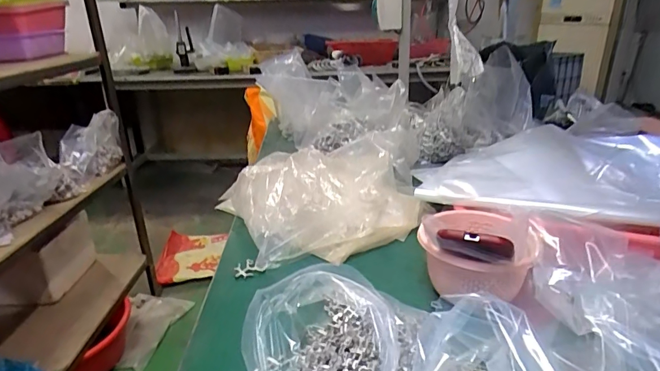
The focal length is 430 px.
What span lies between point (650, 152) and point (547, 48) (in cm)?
36.4

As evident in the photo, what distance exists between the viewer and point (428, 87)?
203.6 centimetres

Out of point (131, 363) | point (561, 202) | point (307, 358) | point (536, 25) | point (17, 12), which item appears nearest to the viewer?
point (307, 358)

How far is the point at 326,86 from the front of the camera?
4.257 feet

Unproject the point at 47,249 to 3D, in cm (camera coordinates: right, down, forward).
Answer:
(-89.4, 20.3, 136.7)

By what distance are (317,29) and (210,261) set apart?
1401mm

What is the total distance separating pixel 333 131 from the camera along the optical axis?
109.7cm

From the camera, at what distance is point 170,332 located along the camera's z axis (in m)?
1.562

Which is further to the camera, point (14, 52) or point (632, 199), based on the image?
point (14, 52)

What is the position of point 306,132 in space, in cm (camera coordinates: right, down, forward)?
(-6.6, -14.9, 121.5)

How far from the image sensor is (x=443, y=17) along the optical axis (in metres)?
1.713

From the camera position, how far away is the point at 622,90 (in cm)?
240.7

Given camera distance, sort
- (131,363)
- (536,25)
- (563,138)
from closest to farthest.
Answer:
1. (563,138)
2. (131,363)
3. (536,25)

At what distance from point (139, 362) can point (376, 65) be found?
1758 mm

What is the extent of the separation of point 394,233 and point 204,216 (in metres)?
1.786

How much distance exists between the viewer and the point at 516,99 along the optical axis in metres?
0.885

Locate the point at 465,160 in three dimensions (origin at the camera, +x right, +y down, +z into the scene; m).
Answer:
(0.245, -0.044, 0.778)

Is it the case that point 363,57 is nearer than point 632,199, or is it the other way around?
point 632,199

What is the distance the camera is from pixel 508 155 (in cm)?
72.2

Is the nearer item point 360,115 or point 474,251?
point 474,251

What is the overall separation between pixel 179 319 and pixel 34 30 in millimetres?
1064

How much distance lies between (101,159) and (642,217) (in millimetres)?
1463

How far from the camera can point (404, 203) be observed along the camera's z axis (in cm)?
78.3
